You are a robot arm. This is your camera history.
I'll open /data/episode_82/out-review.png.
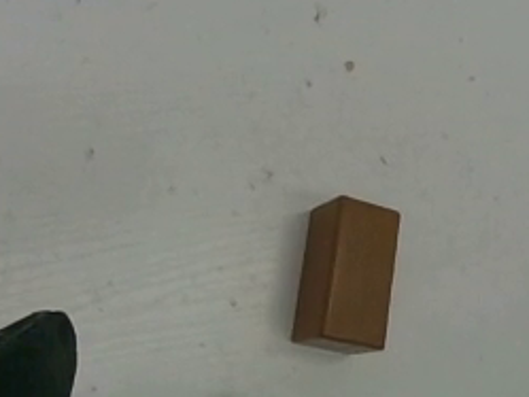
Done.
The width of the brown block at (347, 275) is 3.9 cm.
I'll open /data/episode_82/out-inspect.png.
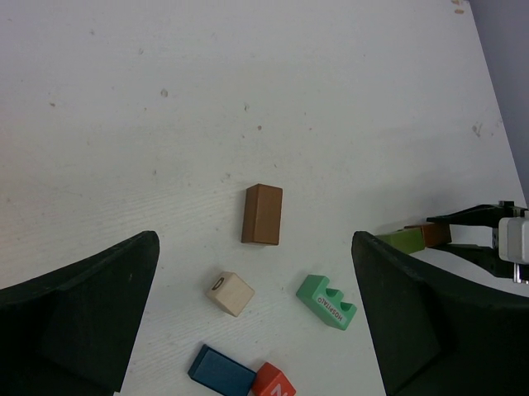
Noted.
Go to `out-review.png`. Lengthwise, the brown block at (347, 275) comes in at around 6.2 cm.
